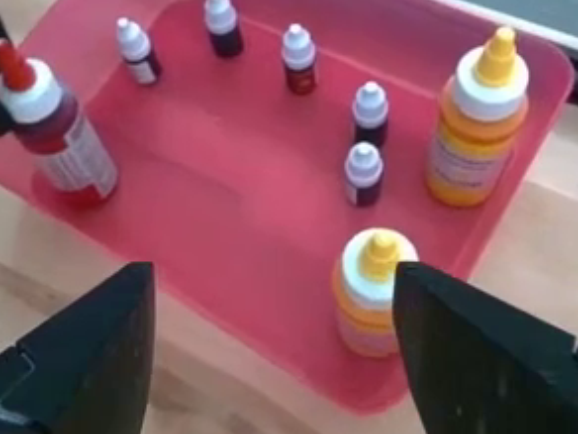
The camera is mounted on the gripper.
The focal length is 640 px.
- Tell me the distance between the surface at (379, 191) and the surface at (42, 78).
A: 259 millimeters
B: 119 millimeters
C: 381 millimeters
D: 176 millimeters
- D
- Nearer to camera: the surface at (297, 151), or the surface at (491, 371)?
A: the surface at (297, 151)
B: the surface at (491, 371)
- B
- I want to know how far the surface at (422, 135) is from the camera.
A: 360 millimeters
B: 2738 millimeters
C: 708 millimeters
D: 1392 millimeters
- A
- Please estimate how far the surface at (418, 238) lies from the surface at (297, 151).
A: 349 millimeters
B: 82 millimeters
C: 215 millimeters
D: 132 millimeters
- B
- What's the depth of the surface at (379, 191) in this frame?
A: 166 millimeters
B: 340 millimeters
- B
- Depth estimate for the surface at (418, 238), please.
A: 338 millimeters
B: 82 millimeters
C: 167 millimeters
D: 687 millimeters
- A
